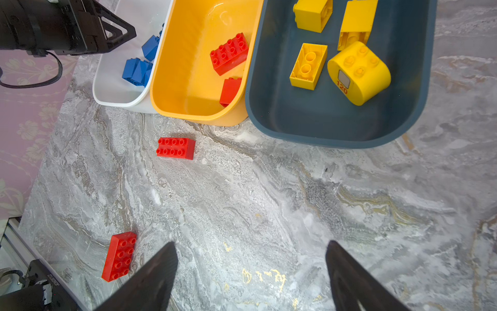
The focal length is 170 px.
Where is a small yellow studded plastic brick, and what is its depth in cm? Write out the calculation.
Pixel: (359, 73)
Edges: (343, 50), (375, 95)
Apparent size = √((375 − 343)² + (95 − 50)²) = 55 px
Actual size ≈ 5.8 cm
Distance from the camera = focal length × actual size ÷ apparent size = 170 × 5.8 ÷ 55 = 17.9 cm
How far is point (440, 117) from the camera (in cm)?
18.6
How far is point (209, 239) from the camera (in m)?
0.26
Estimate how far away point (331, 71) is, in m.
0.22
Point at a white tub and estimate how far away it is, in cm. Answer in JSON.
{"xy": [145, 13], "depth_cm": 38.8}
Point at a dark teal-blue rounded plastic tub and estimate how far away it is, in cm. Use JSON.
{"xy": [294, 113], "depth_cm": 24.0}
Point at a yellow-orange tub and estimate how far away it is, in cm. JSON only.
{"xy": [204, 23], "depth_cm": 33.3}
